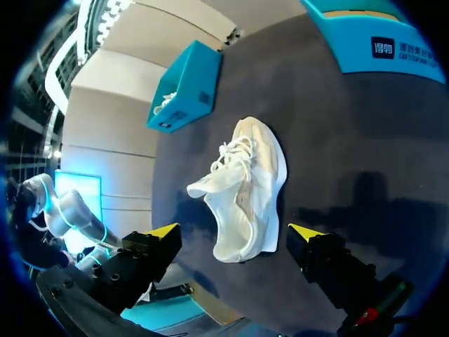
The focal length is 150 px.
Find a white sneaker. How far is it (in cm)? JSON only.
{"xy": [242, 185], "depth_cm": 21.9}
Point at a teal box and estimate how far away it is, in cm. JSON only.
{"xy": [191, 77], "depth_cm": 39.3}
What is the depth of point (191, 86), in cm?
40.0
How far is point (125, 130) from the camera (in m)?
1.361
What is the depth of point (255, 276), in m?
0.294
